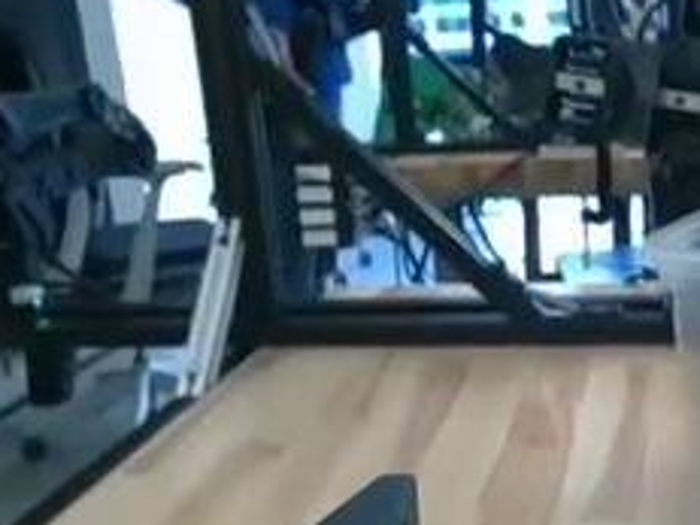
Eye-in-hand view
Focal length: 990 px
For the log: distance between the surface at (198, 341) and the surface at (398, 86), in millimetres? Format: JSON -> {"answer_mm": 1666}
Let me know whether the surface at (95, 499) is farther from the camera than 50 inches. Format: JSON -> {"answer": false}
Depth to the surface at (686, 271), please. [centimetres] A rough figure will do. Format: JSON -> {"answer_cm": 39}
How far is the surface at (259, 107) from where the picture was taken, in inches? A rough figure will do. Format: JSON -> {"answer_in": 31}
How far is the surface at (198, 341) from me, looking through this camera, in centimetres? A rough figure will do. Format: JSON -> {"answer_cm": 77}
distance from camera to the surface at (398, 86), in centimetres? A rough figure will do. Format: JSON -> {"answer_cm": 235}
